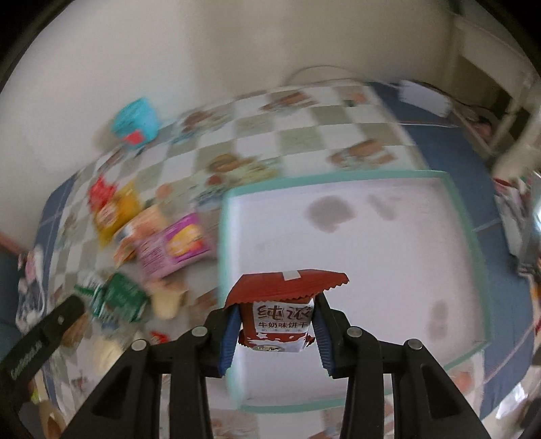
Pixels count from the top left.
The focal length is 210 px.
Question: depth of point (306,406)
Tell me briefly.
Answer: The distance from the camera to point (306,406) is 157 millimetres.

Question: Compare the depth of point (217,187) and point (285,296). Which is farther? Answer in a sentence.
Answer: Between point (217,187) and point (285,296), the more distant from the lens is point (217,187).

Question: Looking at this photo, what's the depth of point (361,350)? Tell me briefly.
Answer: The camera depth at point (361,350) is 64 millimetres.

Question: What distance separates point (306,406) from point (361,350)? Tell me briefly.
Answer: Going straight from point (306,406) to point (361,350) covers 158 millimetres.

Question: Of point (199,375) and point (385,133), which is a longer way from the camera? Answer in a sentence.
Answer: In terms of distance to the camera, between point (199,375) and point (385,133) the larger belongs to point (385,133).

Question: Estimate, in the real 3D scene, the distance from point (199,375) to point (385,133). Tell me briefly.
Answer: The Euclidean distance from point (199,375) to point (385,133) measures 372 millimetres.

